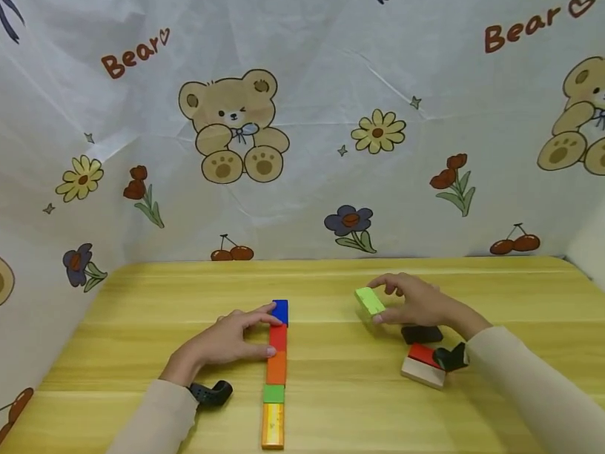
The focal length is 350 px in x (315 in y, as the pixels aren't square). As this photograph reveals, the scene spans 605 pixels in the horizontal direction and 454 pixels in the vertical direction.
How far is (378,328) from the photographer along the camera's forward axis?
63.3 cm

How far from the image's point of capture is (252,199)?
69.5 cm

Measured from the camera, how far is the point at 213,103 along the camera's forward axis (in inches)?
22.02

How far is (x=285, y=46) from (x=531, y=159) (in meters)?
0.50

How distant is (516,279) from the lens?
69.2 centimetres

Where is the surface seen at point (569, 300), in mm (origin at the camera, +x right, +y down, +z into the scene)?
(466, 142, 651)

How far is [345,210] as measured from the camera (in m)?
0.71

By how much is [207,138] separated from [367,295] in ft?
1.34

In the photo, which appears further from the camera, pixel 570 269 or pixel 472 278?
pixel 570 269

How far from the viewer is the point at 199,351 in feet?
1.69

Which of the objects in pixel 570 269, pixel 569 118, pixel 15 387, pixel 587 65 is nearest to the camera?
pixel 15 387

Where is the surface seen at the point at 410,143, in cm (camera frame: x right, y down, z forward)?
(18.8, -16.3, 62.5)

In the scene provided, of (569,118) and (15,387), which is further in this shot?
(569,118)

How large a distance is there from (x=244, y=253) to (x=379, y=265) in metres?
0.30

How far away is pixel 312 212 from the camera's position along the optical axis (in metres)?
0.71

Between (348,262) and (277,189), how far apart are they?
0.25 m

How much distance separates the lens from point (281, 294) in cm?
69.2

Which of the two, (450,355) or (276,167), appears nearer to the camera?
(450,355)

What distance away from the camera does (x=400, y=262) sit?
0.78m

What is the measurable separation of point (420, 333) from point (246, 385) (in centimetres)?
30.5

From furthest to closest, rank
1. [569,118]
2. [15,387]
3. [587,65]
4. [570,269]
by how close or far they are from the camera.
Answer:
[570,269]
[569,118]
[587,65]
[15,387]

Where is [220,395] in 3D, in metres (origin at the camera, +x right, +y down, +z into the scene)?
(-0.119, 0.271, 0.502)

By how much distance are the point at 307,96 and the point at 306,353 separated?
47.7cm
